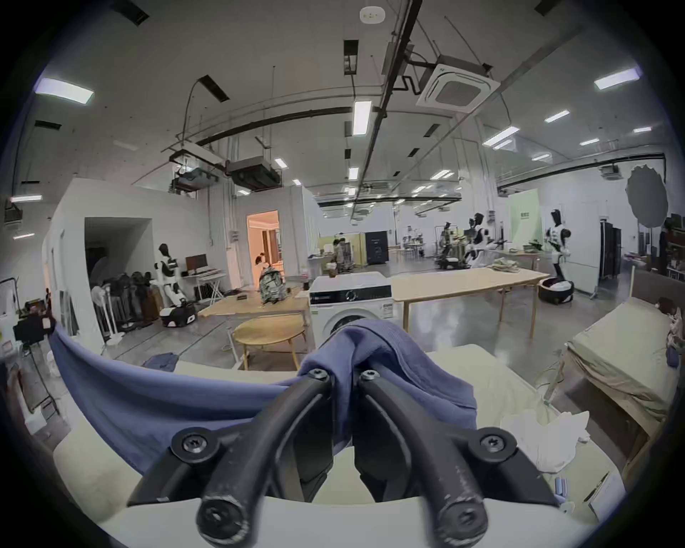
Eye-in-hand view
Question: Give me the depth of the spot at pixel 187,230. A rough figure will do.
Answer: Depth: 15 feet.

Question: Give the range difference of the spot at pixel 241,225 relative to the spot at pixel 438,332. A rough figure will do.
Answer: The spot at pixel 241,225 is farther by 12 feet.

Question: I need to know which of the spot at pixel 284,275 and the spot at pixel 405,313 is farther from the camera.
Answer: The spot at pixel 284,275, it's more distant.

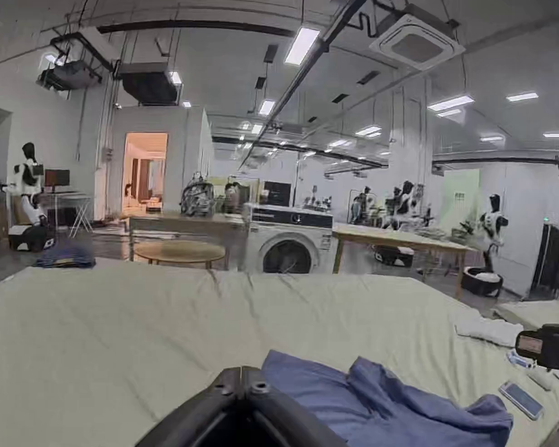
Question: Give me the depth of the spot at pixel 16,262. A rough figure will do.
Answer: Depth: 6 feet.

Question: Give the range difference of the spot at pixel 36,248 relative to the spot at pixel 124,342. A rough figure will do.
Answer: The spot at pixel 36,248 is farther by 6 feet.

Question: I need to know which of the spot at pixel 90,81 and the spot at pixel 66,264 is farther from the camera.
Answer: The spot at pixel 90,81, it's more distant.

